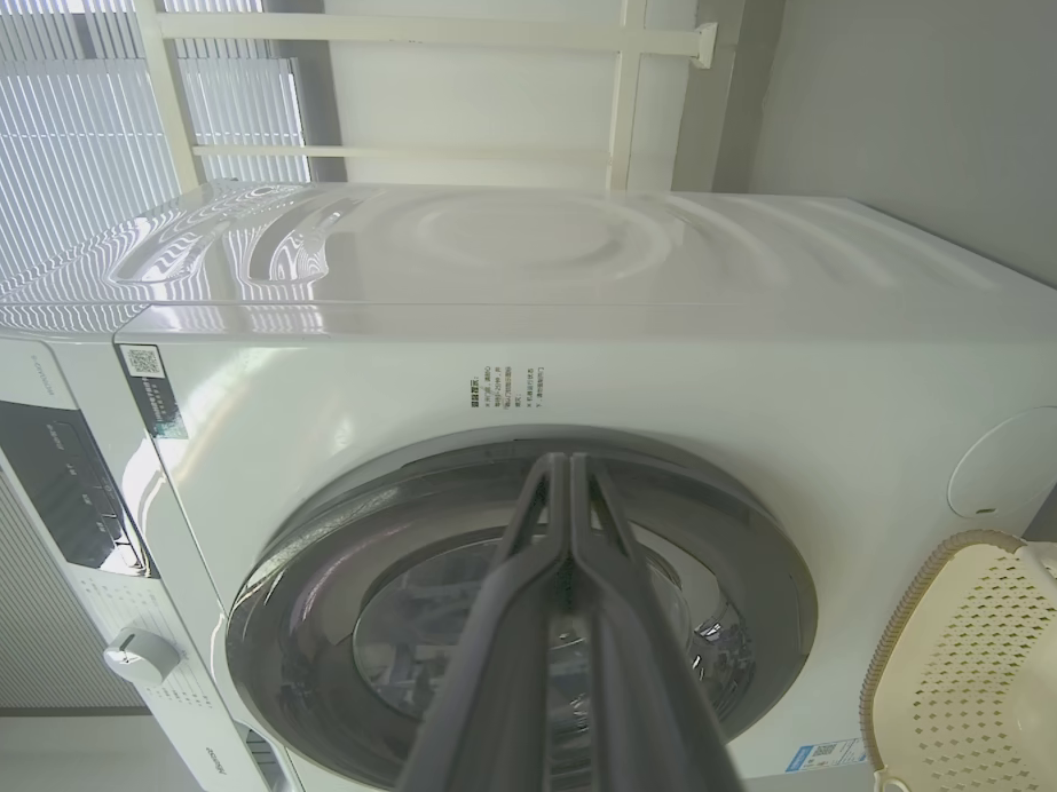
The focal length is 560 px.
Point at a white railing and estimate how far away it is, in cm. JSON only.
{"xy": [628, 40], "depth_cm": 109.5}
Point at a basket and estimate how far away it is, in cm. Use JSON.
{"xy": [1030, 698], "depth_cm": 49.6}
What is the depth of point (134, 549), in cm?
42.5
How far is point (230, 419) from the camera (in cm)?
36.9
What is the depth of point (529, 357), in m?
0.36
